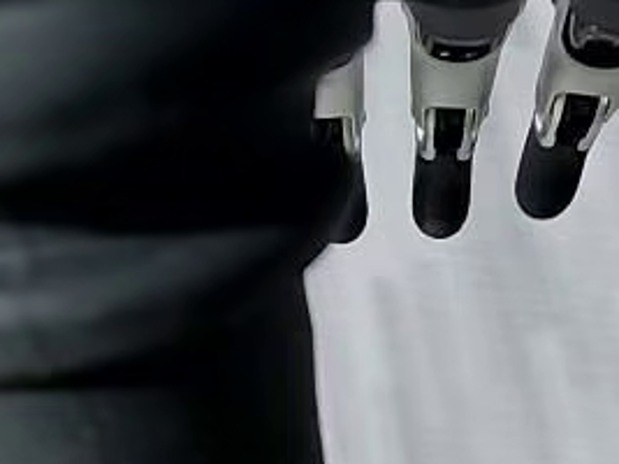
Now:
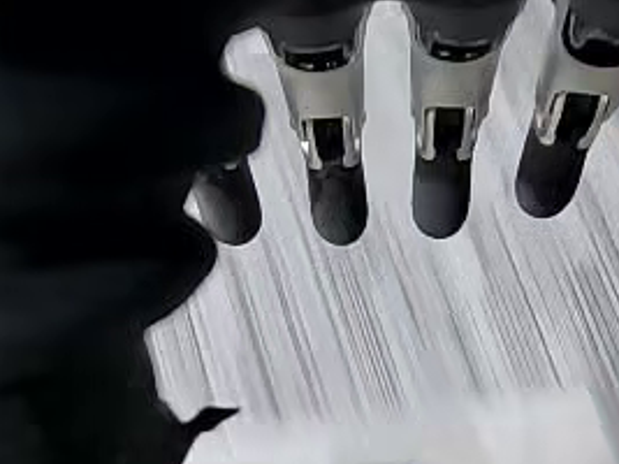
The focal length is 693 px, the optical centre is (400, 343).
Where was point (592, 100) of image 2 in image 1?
on the gripper
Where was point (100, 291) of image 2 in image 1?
on the gripper
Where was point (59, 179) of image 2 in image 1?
on the gripper
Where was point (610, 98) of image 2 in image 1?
on the gripper
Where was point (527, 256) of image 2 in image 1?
out of view
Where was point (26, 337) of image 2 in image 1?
on the gripper
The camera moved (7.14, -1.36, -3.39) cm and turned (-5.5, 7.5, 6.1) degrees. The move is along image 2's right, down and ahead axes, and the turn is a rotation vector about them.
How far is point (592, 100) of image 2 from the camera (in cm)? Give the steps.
In image 1: it moves with the camera, so can't triangulate
Depth ≈ 12.7 cm
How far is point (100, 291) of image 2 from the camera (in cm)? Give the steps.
In image 1: it moves with the camera, so can't triangulate
Depth ≈ 5.5 cm
